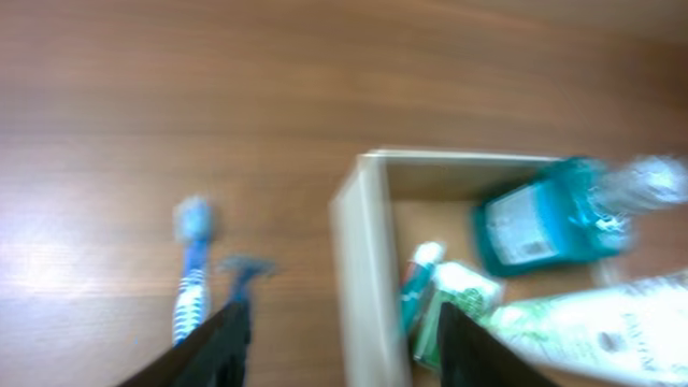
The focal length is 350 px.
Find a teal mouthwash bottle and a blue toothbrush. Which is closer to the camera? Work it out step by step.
Teal mouthwash bottle: at (557, 221), depth: about 25.5 cm
Blue toothbrush: at (195, 211), depth: about 29.7 cm
Compare the depths: 25.5 < 29.7
Closer to the camera: teal mouthwash bottle
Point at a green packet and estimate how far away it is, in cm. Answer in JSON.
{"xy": [464, 288], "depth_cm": 30.5}
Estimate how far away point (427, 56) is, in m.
0.439
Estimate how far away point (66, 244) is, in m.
0.270
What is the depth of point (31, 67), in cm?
31.5
